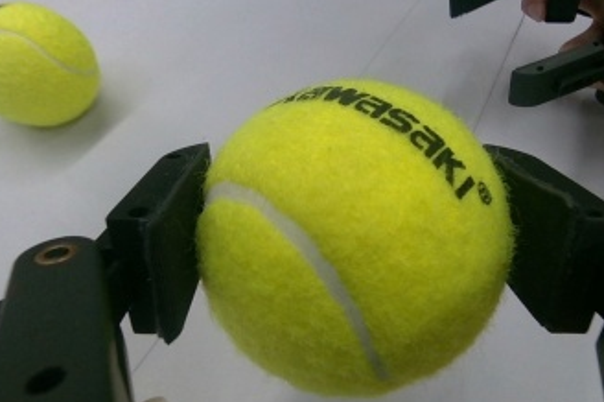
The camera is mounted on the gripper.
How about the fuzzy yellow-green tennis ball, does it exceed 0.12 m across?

no

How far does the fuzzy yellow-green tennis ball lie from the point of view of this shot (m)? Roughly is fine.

approx. 0.05 m

